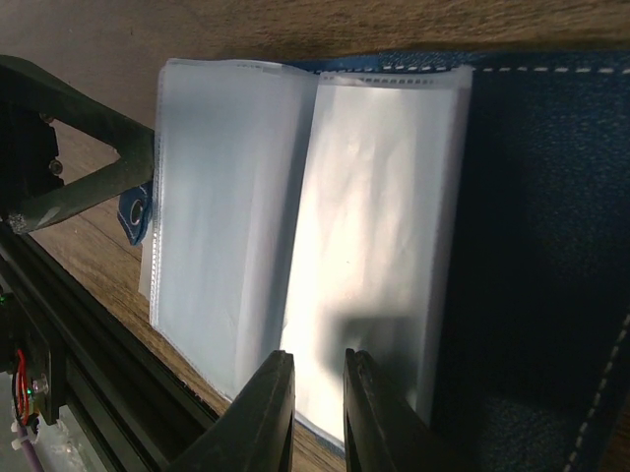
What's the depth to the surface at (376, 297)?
8.9 cm
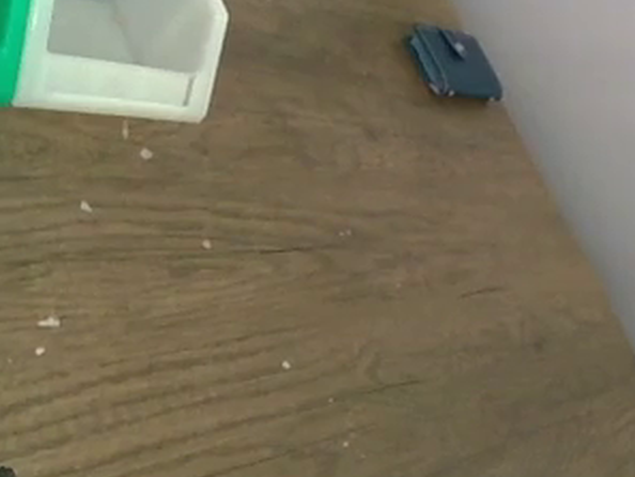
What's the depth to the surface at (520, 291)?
71.0 cm
